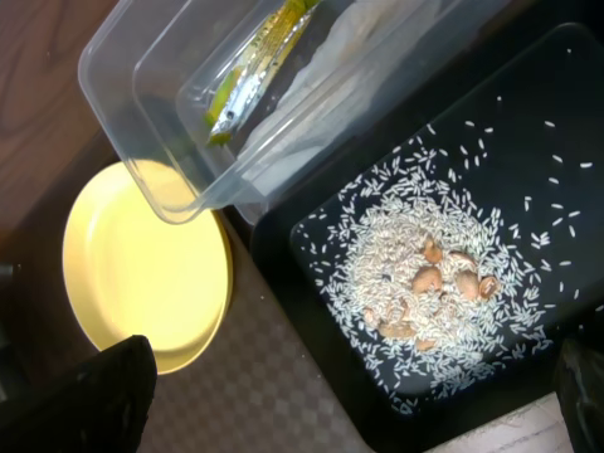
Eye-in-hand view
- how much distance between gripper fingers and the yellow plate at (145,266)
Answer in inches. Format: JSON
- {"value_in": 13.1}
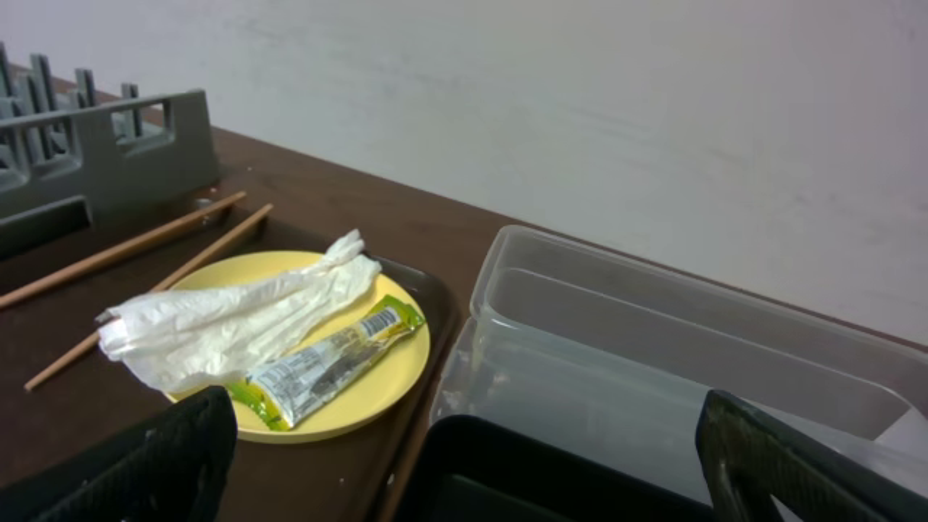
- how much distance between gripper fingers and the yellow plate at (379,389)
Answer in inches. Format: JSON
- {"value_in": 9.1}
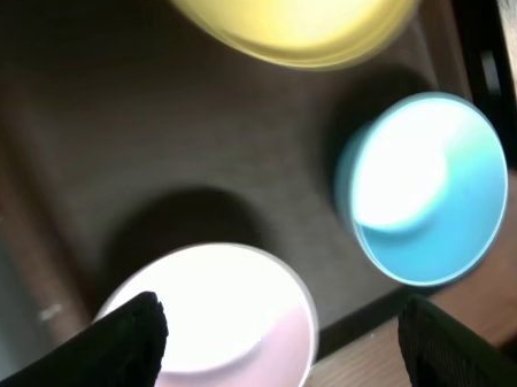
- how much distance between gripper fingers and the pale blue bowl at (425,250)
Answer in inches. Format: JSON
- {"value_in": 7.9}
